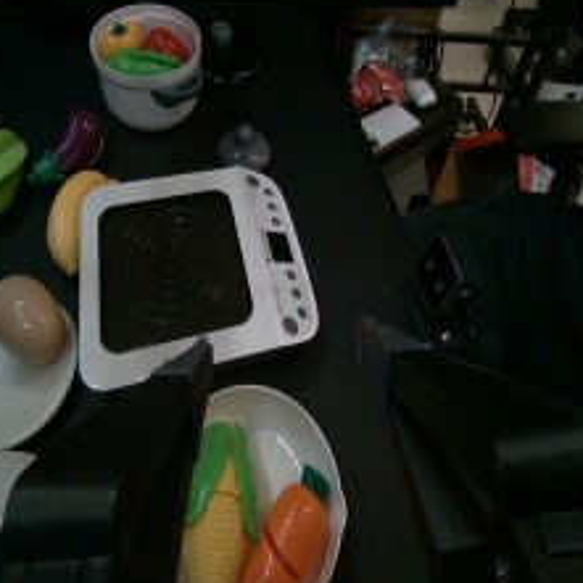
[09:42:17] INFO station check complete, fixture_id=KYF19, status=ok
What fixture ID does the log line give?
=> The fixture ID in the log line is KYF19.
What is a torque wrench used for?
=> A torque wrench is used to tighten a nut or bolt to a specific torque.
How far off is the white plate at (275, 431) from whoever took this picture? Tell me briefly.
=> Looks like 10.9 in.
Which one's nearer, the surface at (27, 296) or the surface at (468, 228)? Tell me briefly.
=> That would be the surface at (27, 296).
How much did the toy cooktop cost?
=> Can't tell from the photo.
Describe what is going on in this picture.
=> A gripper reaches over a dark tabletop set with toy food and a toy cooktop. Around the cooktop are a pot of toy vegetables, an egg on a plate, and a bowl holding corn and a carrot. Some clutter is visible in the background on the right.
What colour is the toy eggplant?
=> The toy eggplant is purple with a green stem.
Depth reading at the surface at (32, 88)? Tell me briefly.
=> Approximately 16.4 in.
